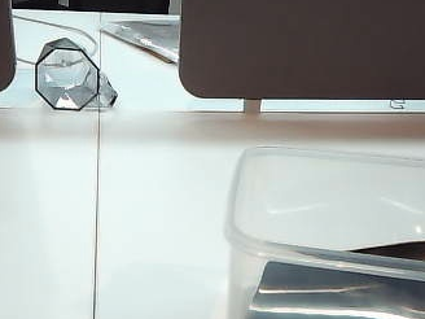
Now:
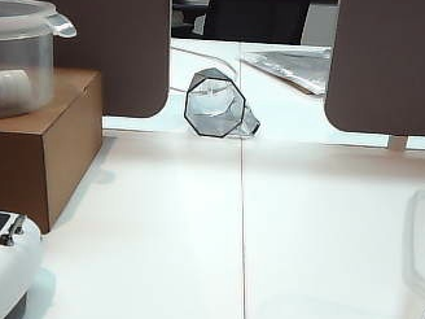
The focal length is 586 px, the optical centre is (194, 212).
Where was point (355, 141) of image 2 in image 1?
[212, 108]
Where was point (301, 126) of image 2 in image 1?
[162, 95]
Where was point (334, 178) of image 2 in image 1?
[191, 144]
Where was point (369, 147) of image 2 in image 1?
[226, 112]
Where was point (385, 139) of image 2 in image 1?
[240, 103]
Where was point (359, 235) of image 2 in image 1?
[213, 198]
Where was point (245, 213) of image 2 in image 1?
[100, 185]
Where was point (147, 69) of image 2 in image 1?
out of view
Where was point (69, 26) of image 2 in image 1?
out of view
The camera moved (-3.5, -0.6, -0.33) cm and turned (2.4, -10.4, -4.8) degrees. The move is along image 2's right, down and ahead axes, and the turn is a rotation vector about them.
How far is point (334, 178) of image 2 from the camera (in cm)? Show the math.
In image 1: (191, 144)
Lens distortion: small
Without the rotation = (191, 144) rotated by (-2.4, 10.4, 4.8) degrees = (303, 172)
Shift in x = 303 - 334 = -31 px
Pixels from centre = 303 - 194 = 109 px
Depth = (focal length * move right - pixels from centre * move ahead) / shift = (586 * (-3.5) - 109 * (-0.33)) / (-31) = (-2051 - (-35.97)) / (-31) = -2015.03 / (-31) = 65.0 cm
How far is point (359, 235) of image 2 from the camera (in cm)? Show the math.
In image 1: (213, 198)
Lens distortion: small
Without the rotation = (213, 198) rotated by (-2.4, 10.4, 4.8) degrees = (321, 229)
Shift in x = 321 - 359 = -38 px
Pixels from centre = 321 - 194 = 127 px
Depth = (focal length * move right - pixels from centre * move ahead) / shift = (586 * (-3.5) - 127 * (-0.33)) / (-38) = (-2051 - (-41.91)) / (-38) = -2009.09 / (-38) = 52.9 cm
